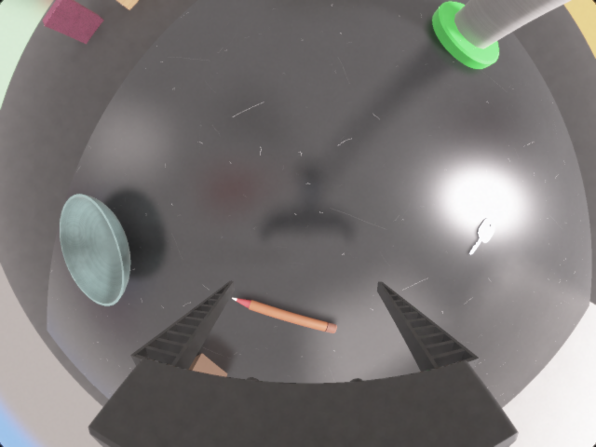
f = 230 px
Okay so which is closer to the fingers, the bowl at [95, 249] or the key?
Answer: The key
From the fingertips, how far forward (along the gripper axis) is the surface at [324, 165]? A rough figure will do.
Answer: 6 cm
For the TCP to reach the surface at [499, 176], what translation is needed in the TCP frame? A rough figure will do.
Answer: 23 cm right, 9 cm up, 6 cm forward
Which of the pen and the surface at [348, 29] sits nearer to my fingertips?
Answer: The pen
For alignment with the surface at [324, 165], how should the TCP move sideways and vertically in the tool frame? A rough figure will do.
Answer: 2 cm right, 9 cm up
